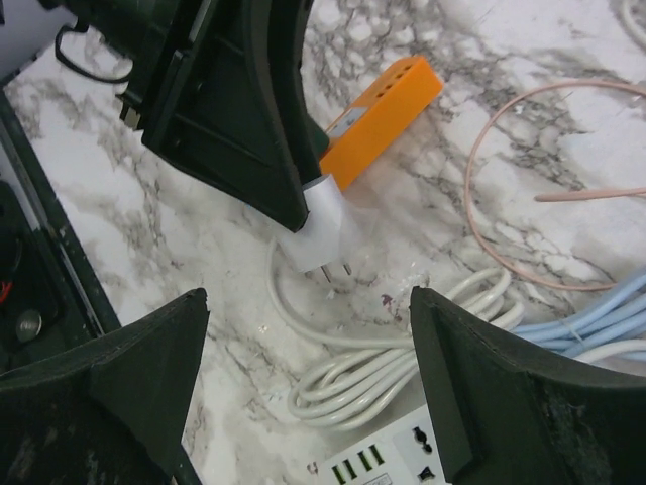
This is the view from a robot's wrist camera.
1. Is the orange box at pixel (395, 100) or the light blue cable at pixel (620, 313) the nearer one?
The light blue cable.
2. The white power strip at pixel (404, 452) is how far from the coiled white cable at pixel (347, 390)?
Roughly 5.2 centimetres.
